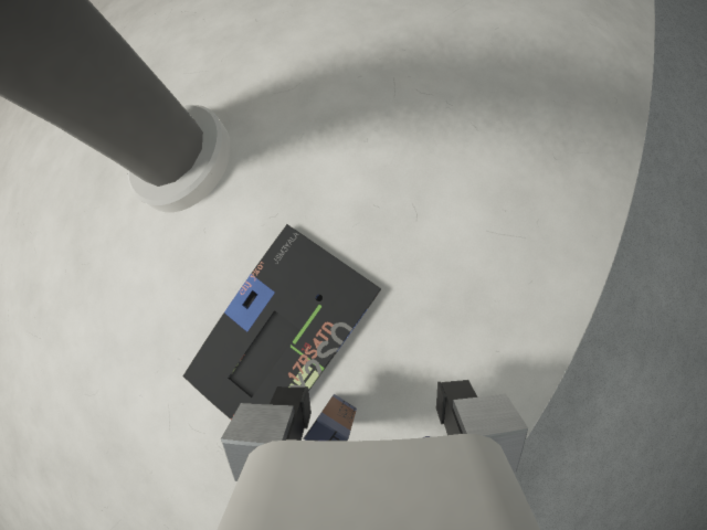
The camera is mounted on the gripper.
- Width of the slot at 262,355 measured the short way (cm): 2.0
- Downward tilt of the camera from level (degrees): 79
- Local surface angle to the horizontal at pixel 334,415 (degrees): 90
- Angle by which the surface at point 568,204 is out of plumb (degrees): 90
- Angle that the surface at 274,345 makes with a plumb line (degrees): 90
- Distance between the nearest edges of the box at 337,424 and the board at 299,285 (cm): 1.4
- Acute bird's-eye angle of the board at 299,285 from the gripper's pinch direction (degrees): 53
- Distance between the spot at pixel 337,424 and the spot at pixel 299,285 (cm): 9.1
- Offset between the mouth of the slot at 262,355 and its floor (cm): 0.3
